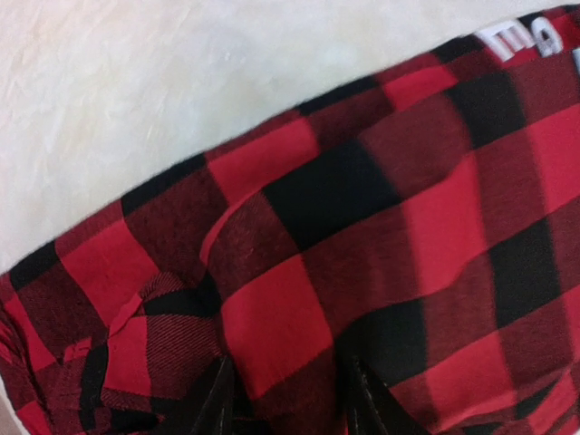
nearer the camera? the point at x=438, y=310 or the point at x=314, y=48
the point at x=438, y=310
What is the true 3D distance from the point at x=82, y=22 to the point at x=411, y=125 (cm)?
approximately 19.3 centimetres
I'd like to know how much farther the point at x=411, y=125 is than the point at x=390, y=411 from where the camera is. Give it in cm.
approximately 4.4 centimetres
